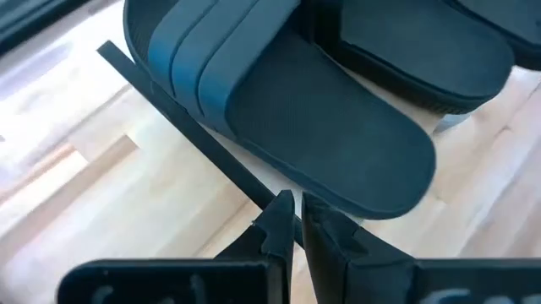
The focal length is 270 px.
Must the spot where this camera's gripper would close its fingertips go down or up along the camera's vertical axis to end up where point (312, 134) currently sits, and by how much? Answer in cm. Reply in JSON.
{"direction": "up", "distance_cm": 3.2}

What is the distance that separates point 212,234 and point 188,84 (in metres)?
0.21

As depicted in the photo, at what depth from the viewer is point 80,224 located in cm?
30.2

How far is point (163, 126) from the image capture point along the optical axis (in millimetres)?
338

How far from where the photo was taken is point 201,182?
1.069 feet

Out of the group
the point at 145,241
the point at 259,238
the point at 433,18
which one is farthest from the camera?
the point at 145,241

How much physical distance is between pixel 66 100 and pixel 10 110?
0.06 meters

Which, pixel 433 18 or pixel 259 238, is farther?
pixel 433 18

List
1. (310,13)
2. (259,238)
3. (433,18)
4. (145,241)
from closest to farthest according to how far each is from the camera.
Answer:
(259,238), (310,13), (433,18), (145,241)

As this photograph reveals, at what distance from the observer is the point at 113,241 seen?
301mm

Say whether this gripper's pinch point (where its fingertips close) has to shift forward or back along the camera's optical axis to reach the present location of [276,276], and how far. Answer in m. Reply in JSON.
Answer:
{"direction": "back", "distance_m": 0.075}

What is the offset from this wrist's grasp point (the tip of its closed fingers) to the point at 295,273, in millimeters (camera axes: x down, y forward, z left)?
(116, 201, -16)

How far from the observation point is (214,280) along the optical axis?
1.38 inches

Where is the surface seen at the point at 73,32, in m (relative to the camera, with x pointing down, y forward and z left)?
(-0.162, 0.358, 0.264)

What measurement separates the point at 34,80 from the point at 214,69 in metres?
0.33

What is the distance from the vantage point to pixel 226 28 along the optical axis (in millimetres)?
154

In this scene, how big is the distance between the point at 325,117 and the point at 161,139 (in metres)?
0.23

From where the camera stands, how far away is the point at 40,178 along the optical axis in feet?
1.02

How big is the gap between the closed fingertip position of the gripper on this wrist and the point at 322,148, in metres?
0.07

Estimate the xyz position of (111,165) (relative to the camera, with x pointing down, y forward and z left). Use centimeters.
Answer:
(1.3, 32.1, 19.1)

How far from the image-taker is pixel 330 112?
17.8cm

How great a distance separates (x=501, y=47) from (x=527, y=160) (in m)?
0.26

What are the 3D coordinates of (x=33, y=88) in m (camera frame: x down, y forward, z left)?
(-0.082, 0.335, 0.296)

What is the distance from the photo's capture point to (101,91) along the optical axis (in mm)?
342

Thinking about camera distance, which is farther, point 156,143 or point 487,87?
point 156,143

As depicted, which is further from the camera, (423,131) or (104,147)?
(104,147)

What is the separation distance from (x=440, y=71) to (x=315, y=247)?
17.3cm
